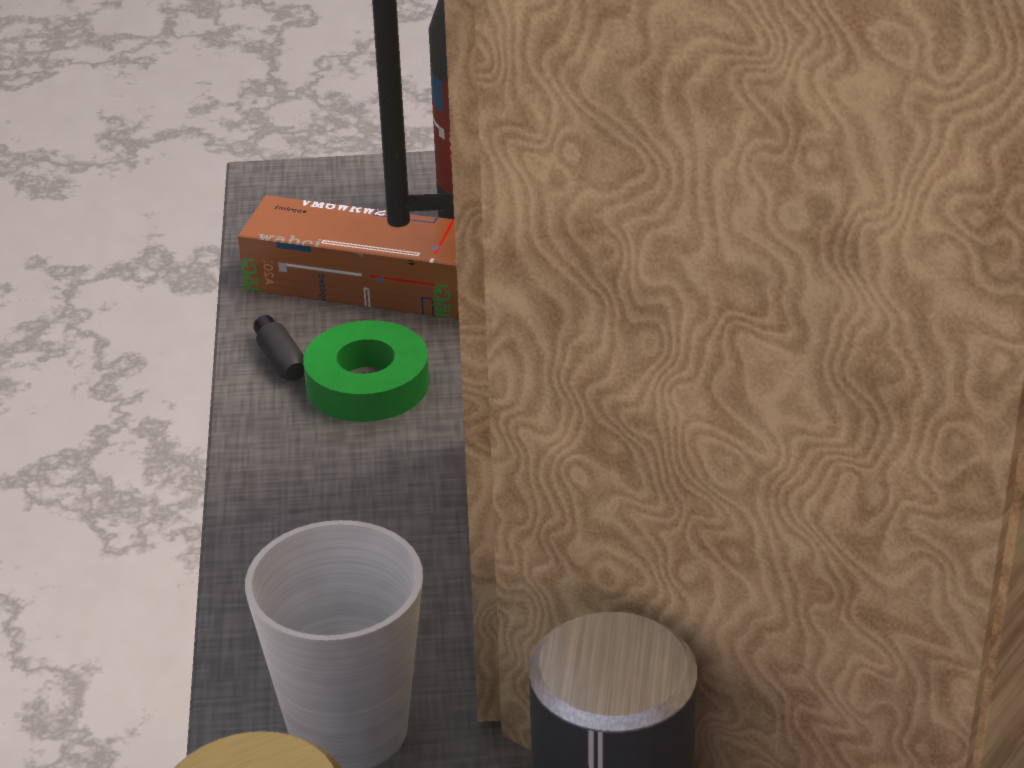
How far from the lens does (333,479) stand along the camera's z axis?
113.7 cm

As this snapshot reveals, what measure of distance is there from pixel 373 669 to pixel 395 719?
46 millimetres

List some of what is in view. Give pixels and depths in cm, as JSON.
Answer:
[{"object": "plug", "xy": [279, 348], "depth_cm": 120.2}]

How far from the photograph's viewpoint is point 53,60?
3.235m

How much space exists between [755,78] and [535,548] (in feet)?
0.878

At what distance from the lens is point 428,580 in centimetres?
107.3

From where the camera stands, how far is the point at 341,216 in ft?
4.164

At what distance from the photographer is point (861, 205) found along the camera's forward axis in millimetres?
707

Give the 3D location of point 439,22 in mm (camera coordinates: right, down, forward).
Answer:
(-41, -204, 1225)

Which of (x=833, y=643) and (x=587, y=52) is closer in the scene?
(x=587, y=52)

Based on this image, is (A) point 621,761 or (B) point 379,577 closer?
(A) point 621,761

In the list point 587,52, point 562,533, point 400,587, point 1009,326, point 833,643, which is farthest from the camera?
point 400,587

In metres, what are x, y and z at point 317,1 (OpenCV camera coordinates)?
(-0.302, -0.593, 3.368)

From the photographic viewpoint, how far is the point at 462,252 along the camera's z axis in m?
0.837

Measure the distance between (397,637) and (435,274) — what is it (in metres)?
0.352

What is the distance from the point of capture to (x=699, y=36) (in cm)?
71.2

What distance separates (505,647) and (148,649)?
1.335 meters

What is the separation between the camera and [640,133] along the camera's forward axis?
750mm
